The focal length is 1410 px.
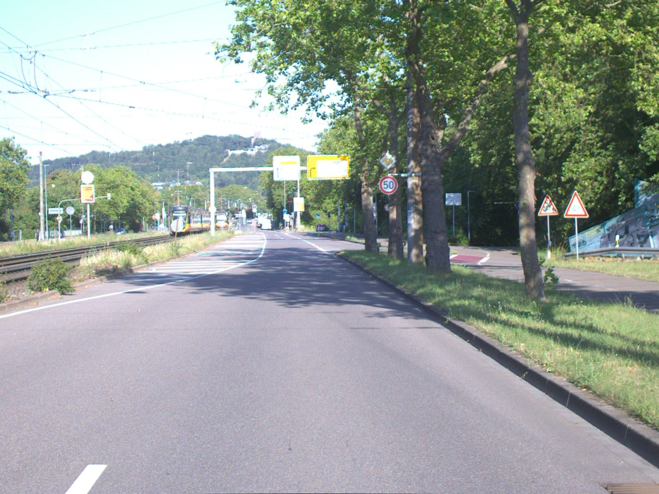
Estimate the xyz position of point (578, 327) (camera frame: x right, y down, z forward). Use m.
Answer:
(3.18, 1.02, 18.04)

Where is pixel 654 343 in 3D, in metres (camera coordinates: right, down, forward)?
(3.69, 1.09, 16.07)

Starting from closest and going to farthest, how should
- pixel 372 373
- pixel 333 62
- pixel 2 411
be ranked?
pixel 2 411 < pixel 372 373 < pixel 333 62

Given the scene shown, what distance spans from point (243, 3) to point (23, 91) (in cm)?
867

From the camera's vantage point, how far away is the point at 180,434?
10.2 m

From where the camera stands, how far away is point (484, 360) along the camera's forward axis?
631 inches

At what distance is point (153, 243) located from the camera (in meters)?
48.2

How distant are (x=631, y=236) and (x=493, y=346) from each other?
49427 mm

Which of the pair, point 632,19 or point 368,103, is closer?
point 632,19

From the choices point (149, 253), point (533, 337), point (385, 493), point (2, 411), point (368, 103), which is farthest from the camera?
point (368, 103)

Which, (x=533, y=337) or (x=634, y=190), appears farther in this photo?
(x=634, y=190)

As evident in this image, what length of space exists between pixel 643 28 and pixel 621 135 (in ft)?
108

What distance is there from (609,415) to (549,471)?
2.03 metres

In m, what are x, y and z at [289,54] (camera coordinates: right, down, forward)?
(-1.44, -6.88, 50.74)

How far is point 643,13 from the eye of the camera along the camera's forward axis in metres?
35.5

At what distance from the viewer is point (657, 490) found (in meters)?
8.32

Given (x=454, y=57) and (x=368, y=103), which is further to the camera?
(x=368, y=103)

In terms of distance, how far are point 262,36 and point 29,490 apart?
136ft

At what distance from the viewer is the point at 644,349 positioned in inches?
593

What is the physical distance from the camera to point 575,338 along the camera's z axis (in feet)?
53.0

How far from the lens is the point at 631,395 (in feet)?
36.2

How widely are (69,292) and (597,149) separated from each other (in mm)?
45598

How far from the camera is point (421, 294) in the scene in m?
27.8
